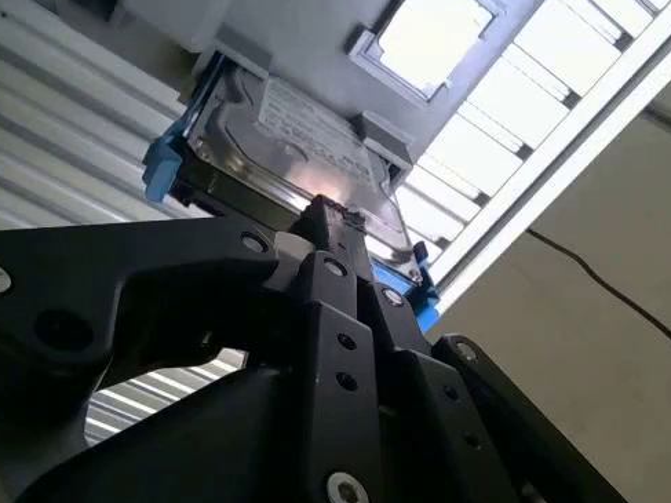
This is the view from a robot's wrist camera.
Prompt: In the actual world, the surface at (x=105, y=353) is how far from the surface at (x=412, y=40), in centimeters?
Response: 26.4cm

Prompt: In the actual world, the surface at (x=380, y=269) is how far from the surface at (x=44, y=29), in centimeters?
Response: 23.9cm

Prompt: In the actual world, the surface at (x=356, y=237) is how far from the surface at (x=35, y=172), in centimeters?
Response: 27.0cm

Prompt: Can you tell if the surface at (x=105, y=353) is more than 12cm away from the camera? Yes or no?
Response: no

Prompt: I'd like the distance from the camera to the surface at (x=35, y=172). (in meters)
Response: 0.335m

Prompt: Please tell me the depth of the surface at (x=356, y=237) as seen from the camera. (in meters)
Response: 0.154m

